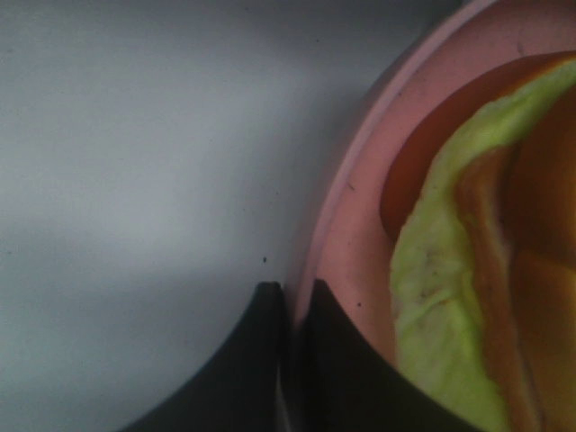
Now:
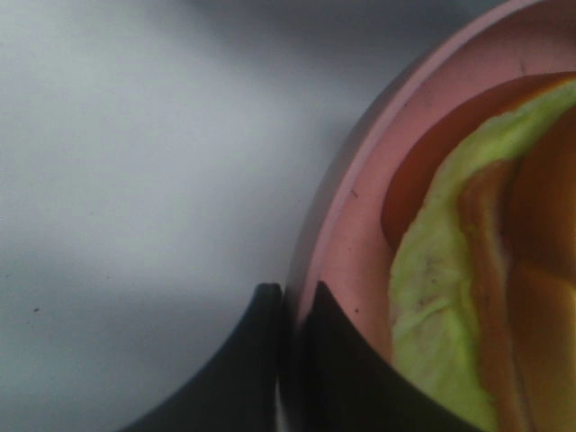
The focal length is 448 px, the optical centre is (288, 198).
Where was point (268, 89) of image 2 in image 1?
out of view
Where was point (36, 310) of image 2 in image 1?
out of view
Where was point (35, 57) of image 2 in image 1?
out of view
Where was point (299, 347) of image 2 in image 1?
on the gripper
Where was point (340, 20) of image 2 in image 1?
out of view
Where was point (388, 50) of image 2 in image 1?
[148, 33]
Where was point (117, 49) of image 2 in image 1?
out of view
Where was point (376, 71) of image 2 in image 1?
[129, 63]
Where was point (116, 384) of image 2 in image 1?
out of view
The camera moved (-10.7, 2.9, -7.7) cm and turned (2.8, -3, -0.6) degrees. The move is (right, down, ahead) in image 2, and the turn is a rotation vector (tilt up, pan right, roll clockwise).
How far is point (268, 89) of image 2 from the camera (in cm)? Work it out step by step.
Same point in image 1: out of view, so can't triangulate
Depth ≈ 23.7 cm
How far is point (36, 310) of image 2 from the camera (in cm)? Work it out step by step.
Same point in image 1: out of view, so can't triangulate
Depth ≈ 19.8 cm
